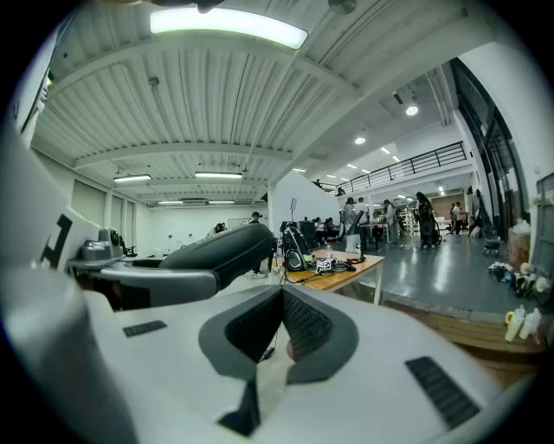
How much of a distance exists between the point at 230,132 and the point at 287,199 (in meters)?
2.984

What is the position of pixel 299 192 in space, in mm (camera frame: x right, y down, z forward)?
(728, -1022, 4882)

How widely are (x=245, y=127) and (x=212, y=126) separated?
1.870ft

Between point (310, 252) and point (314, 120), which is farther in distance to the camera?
point (314, 120)

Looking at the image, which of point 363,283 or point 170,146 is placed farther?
point 170,146

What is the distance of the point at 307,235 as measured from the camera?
479.8cm

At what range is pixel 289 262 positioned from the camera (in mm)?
1109

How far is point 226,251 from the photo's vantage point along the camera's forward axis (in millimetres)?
150

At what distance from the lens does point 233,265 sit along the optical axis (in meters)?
0.150

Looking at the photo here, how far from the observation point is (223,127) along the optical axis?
186.6 centimetres

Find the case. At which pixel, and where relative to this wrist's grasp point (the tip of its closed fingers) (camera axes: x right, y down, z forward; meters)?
(216, 251), offset (-0.068, -0.015, 0.038)

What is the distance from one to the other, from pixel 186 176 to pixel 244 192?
218.2cm

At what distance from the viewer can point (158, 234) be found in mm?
4132

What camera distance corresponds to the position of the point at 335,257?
4.894ft

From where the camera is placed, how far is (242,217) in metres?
5.384

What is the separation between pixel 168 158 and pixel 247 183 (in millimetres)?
2450

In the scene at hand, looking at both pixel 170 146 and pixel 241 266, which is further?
pixel 170 146

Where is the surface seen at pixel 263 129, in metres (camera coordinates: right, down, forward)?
(-0.296, -1.627, 2.079)
